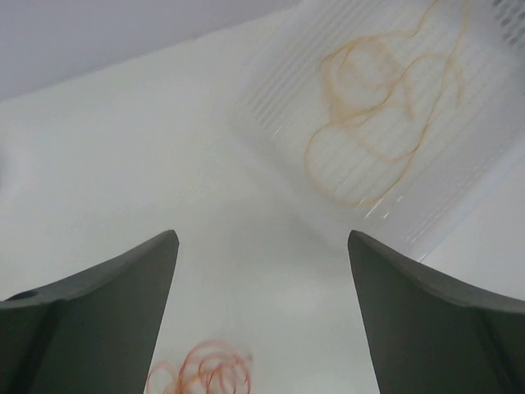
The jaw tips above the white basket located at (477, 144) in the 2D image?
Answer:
No.
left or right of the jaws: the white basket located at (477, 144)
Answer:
Right.
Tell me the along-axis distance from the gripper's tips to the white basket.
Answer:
About 223 mm.
